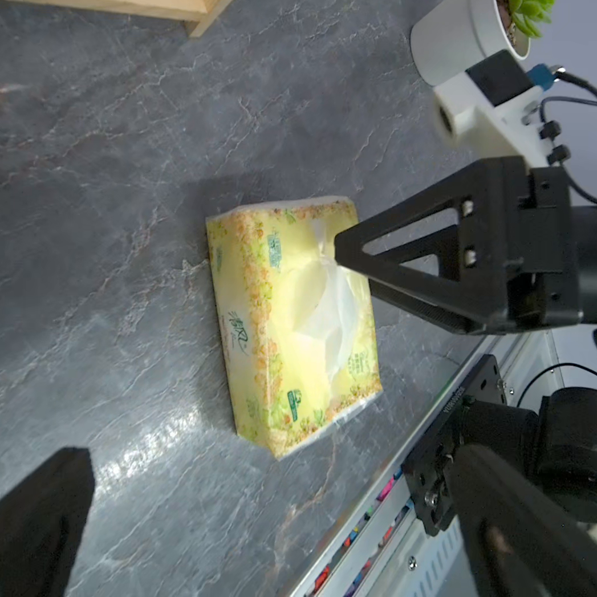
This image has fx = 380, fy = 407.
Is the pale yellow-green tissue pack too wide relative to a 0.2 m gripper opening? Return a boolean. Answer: False
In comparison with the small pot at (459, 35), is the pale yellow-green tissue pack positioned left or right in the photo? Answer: Left.
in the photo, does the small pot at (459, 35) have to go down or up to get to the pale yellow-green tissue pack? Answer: Down.
